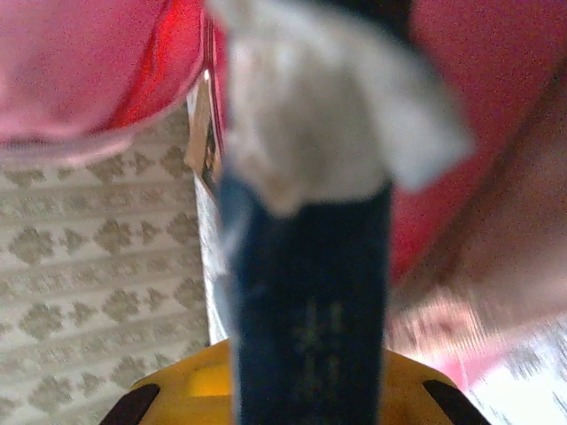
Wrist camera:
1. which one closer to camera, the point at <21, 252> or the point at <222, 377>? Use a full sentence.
Comparing the point at <21, 252> with the point at <222, 377>, the nearer to the camera is the point at <222, 377>.
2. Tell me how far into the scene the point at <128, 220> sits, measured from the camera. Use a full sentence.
The picture puts the point at <128, 220> at a depth of 69.2 cm.
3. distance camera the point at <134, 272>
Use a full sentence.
The picture puts the point at <134, 272> at a depth of 69.9 cm.
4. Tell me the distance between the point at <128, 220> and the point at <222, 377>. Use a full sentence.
The Euclidean distance from the point at <128, 220> to the point at <222, 377> measures 69.2 cm.
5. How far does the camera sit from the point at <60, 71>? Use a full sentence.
The distance from the camera to the point at <60, 71> is 16.1 cm.
